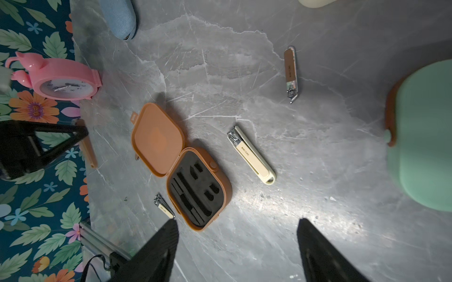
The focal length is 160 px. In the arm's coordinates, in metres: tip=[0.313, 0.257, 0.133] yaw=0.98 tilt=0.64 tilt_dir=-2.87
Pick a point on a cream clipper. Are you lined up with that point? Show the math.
Cream clipper: pixel (251, 154)
Where the gripper would land, going straight down: (277, 176)
Gap right in the image ~ -0.031 m
Gap up in the image ~ 0.025 m
Image right, in the arm's axes = (cos(yaw), sin(yaw)) = (cos(0.98), sin(0.98)) = (0.557, 0.830)
Image up, in the arm's axes = (-sin(yaw), cos(yaw)) = (-0.830, 0.557)
Move = gap right * image right + gap up * image up = -0.031 * (0.557, 0.830) + 0.025 * (-0.830, 0.557) = (-0.038, -0.012) m
Goal = tip + move = (0.313, 0.257) + (-0.038, -0.012) = (0.275, 0.245) m
Distance to move = sqrt((-0.038)**2 + (-0.012)**2) = 0.040 m
Lined up (within 0.02 m)? 0.040 >= 0.02, so no
